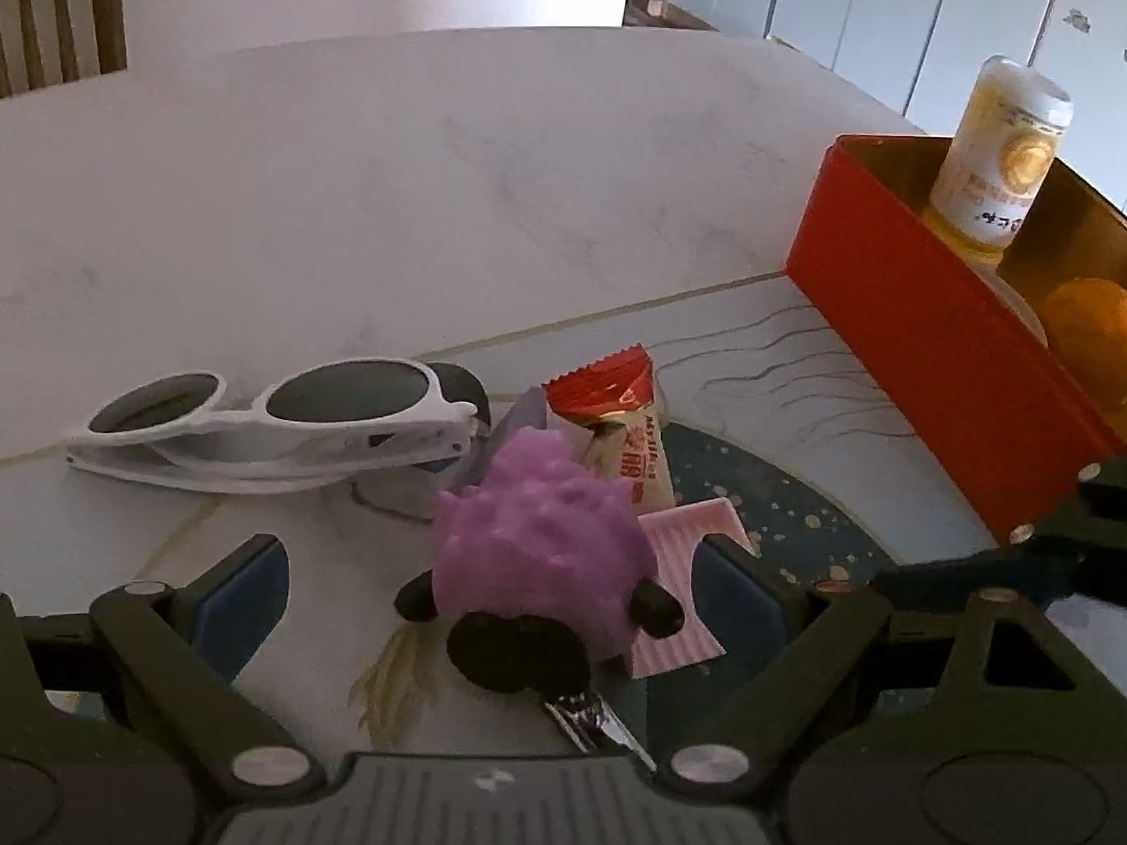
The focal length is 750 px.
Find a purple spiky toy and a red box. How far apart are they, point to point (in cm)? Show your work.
Purple spiky toy: pixel (546, 582), depth ≈ 14.9 cm
Red box: pixel (979, 388), depth ≈ 21.5 cm
Difference in the image plane ≈ 15.8 cm
Depth difference = 21.5 - 14.9 = 6.6 cm
Distance = √(difference in the image plane² + depth difference²) = √(15.8² + 6.6²) = 17.1 cm
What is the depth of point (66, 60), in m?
0.841
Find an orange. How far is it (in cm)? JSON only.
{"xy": [1096, 329], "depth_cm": 22.6}
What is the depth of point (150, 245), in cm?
28.6
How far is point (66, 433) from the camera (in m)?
0.204
